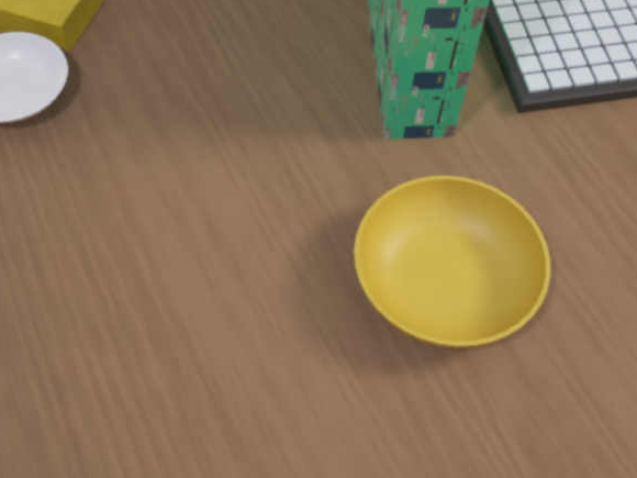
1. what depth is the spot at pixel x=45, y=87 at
Measured from the camera, the spot at pixel x=45, y=87 is 0.656 m away.
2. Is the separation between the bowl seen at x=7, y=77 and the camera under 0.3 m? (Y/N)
N
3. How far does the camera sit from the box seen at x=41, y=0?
The z-distance from the camera to the box seen at x=41, y=0 is 0.672 m.
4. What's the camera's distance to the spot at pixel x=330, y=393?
The distance between the lens and the spot at pixel x=330, y=393 is 0.532 m.
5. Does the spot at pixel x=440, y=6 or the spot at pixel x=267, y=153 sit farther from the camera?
In terms of distance to the camera, between the spot at pixel x=440, y=6 and the spot at pixel x=267, y=153 the larger belongs to the spot at pixel x=267, y=153.
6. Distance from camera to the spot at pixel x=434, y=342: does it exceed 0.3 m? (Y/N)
Y
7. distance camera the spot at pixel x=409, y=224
The distance from the camera to the spot at pixel x=409, y=224 is 0.589 m.
